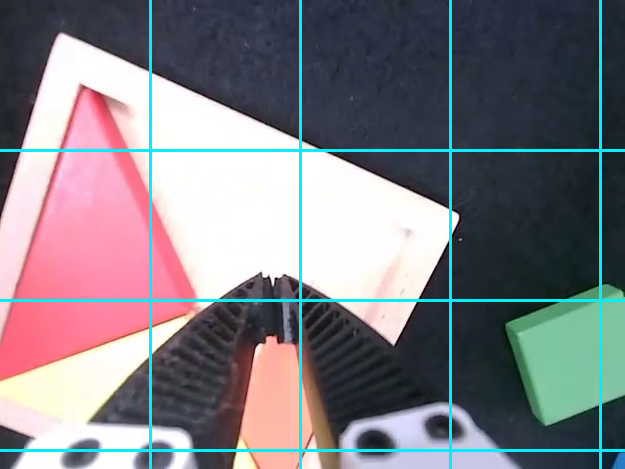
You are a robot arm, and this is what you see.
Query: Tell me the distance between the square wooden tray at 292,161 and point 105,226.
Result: Roughly 58 mm in a straight line.
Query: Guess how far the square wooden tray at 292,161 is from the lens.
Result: The camera is 132 mm from the square wooden tray at 292,161.
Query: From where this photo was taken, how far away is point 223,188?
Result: I'd say 134 mm.
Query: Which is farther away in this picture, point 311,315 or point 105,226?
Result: I think point 105,226.
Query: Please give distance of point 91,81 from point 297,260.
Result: Roughly 78 mm.
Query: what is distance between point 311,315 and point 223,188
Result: Around 49 mm, point to point.
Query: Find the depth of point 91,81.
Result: Somewhere near 124 mm.
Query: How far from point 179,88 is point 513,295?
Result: Around 121 mm, point to point.
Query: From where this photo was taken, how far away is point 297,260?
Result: I'd say 139 mm.
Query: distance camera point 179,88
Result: 126 mm or so.
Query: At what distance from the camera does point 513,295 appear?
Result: Around 144 mm.
